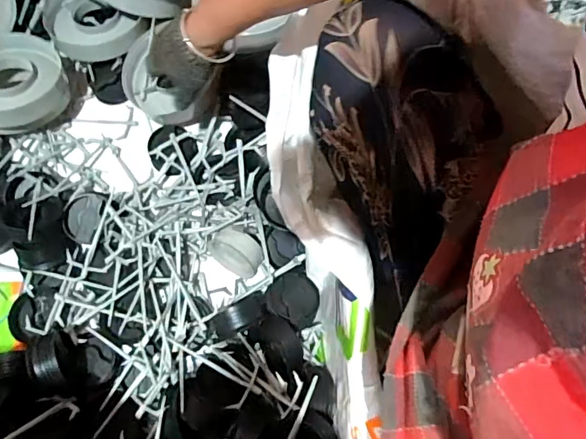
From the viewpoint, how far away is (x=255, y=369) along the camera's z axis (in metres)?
0.542

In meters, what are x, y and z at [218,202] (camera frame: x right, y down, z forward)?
(-0.104, -0.024, 0.626)

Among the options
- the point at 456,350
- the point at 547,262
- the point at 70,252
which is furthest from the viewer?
the point at 70,252

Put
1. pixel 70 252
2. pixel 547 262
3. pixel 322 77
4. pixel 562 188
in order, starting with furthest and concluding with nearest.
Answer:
pixel 70 252, pixel 322 77, pixel 562 188, pixel 547 262

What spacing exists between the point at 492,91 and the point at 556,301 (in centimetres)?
29.2

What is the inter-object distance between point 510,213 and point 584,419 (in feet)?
0.366

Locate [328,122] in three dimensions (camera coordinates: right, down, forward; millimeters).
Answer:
(30, -85, 398)

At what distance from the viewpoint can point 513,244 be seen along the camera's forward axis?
0.791 feet

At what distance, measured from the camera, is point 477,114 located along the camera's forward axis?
14.28 inches

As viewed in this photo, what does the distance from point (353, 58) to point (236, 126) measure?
0.359 m

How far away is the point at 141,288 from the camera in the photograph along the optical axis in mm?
581

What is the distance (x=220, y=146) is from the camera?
2.305 feet

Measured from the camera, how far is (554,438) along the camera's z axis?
0.186 m

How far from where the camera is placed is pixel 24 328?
1.868ft

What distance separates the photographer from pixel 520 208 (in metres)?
0.251

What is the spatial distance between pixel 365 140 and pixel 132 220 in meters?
0.379

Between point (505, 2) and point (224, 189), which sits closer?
point (505, 2)

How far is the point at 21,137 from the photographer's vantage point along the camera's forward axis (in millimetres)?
671

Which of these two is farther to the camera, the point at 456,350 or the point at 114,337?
the point at 114,337

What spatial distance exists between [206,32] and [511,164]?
12.33 inches

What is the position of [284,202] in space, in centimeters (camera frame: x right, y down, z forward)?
(-1.0, -1.9, 48.9)

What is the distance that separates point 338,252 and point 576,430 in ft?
0.984

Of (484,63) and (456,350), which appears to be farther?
(484,63)
